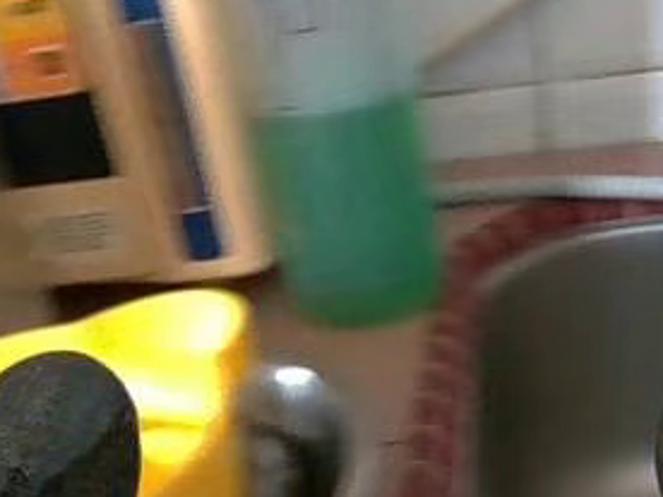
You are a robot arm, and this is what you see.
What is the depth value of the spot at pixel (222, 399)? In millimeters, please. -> 211 mm
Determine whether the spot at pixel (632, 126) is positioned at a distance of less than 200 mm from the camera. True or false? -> false
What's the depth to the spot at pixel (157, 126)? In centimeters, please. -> 34.4 cm
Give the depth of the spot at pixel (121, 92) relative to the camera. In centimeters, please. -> 34.0 cm
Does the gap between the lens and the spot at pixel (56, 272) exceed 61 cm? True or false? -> false
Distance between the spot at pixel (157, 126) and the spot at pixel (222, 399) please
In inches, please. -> 6.2 in
